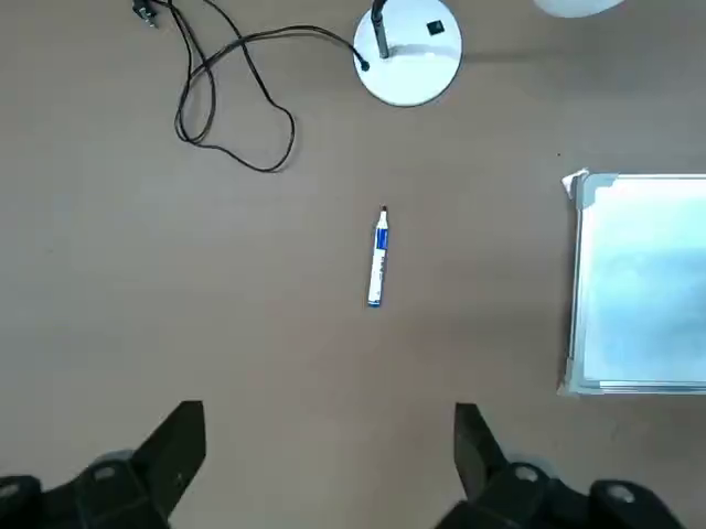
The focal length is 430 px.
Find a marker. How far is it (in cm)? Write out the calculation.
Position in the image: (381, 230)
Edges: (373, 307), (384, 206)
Apparent span = √((384 - 373)² + (307 - 206)²) = 102 px
Physical span ≈ 13.8 cm
Distance from the camera = focal length · physical span / apparent span = 430 · 13.8 / 102 = 58.2 cm
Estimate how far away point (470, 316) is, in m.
0.59
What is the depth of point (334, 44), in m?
0.56
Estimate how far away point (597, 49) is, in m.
0.55
